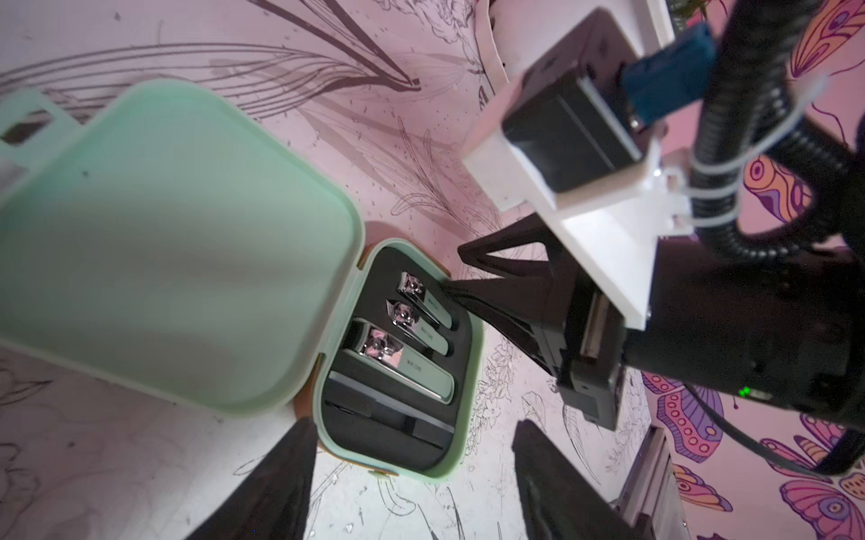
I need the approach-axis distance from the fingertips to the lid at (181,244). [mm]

48 mm

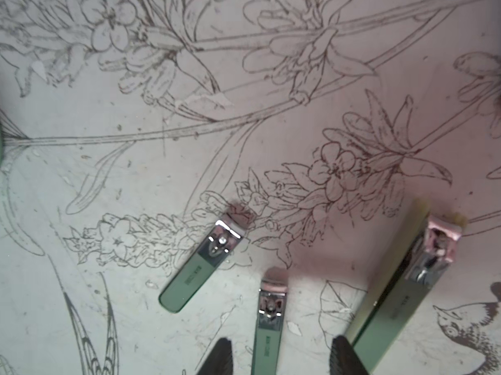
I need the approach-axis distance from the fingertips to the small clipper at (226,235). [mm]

31 mm

